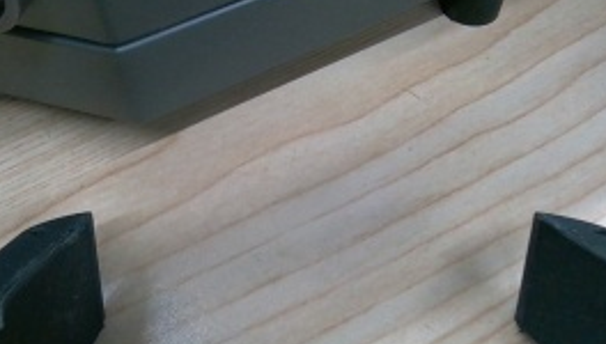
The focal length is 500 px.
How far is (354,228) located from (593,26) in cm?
10.5

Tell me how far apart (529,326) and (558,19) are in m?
0.106

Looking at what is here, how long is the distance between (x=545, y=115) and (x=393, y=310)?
0.235 ft

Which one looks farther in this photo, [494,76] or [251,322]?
[494,76]

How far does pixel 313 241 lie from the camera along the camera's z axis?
0.117 m

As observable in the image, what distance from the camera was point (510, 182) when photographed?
0.129 metres

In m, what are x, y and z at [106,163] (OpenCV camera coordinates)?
(-0.051, -0.002, 0.126)

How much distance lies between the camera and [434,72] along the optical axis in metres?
0.150

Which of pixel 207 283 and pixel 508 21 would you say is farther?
pixel 508 21

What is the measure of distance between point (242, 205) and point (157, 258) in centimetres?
2.4

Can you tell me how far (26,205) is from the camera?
4.63 inches

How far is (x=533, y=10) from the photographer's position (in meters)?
0.166

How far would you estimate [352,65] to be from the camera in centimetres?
15.1

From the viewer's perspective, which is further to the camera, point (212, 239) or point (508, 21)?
point (508, 21)

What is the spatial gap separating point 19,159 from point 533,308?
123 mm

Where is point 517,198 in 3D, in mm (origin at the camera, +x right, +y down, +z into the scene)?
(52, 7, 126)

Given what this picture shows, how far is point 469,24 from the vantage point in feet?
0.524

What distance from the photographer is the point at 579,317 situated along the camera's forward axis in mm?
78

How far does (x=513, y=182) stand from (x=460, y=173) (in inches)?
0.51

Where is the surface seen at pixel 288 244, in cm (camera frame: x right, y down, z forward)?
(-0.4, 1.7, 11.6)

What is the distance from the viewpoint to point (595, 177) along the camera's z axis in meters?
0.131
